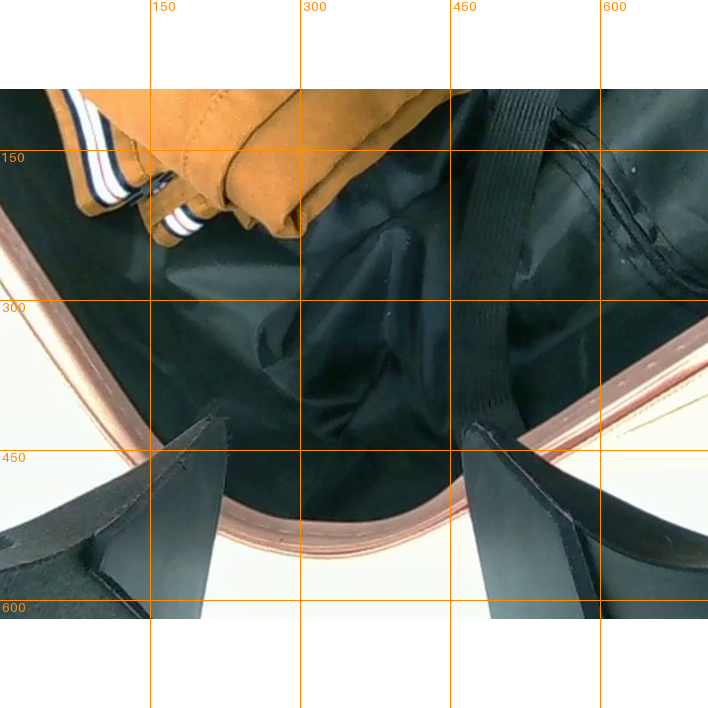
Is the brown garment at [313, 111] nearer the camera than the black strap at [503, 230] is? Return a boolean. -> true
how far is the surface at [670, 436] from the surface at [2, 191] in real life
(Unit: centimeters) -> 30.2
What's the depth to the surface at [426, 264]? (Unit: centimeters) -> 23.1
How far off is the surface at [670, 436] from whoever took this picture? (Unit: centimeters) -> 26.9
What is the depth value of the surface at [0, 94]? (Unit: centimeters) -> 25.4
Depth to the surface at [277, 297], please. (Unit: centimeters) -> 27.2
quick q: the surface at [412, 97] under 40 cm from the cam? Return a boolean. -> true
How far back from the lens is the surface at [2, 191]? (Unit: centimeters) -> 23.3
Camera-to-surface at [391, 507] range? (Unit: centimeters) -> 20.7
